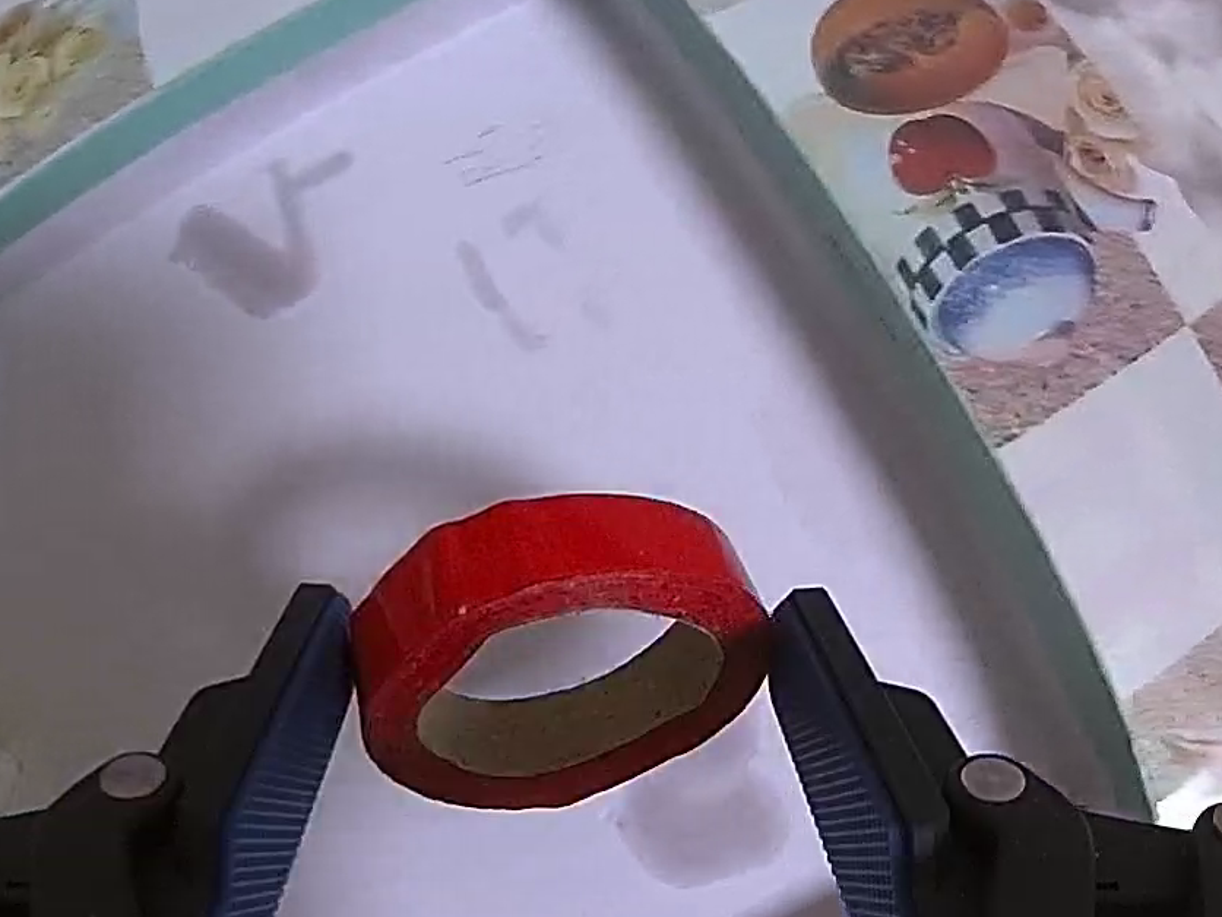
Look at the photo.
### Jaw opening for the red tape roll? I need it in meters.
To grasp the red tape roll, the gripper must open about 0.052 m.

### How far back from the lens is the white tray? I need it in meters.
From the lens, the white tray is about 0.197 m away.

